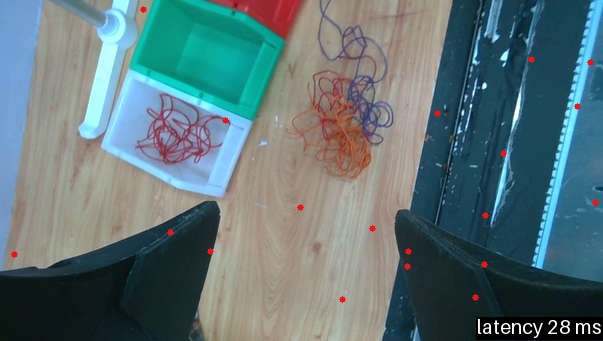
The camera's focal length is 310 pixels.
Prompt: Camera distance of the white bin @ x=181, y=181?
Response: The camera is separated from the white bin @ x=181, y=181 by 40.9 centimeters.

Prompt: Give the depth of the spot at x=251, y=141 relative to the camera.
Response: The range from the camera to the spot at x=251, y=141 is 46.7 centimeters.

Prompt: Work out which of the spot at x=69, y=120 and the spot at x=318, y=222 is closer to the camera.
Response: Of the spot at x=69, y=120 and the spot at x=318, y=222, the lower depth value goes to the spot at x=318, y=222.

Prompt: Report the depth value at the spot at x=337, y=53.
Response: The spot at x=337, y=53 has a depth from the camera of 43.7 centimeters.

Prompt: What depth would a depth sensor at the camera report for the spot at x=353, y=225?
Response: The spot at x=353, y=225 sits 43.3 centimeters from the camera.

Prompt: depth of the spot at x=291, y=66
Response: The camera depth at the spot at x=291, y=66 is 45.2 centimeters.

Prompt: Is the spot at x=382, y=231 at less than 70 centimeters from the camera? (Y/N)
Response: Y

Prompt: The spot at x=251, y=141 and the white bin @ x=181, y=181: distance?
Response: As the crow flies, the spot at x=251, y=141 to the white bin @ x=181, y=181 is 11.8 centimeters.

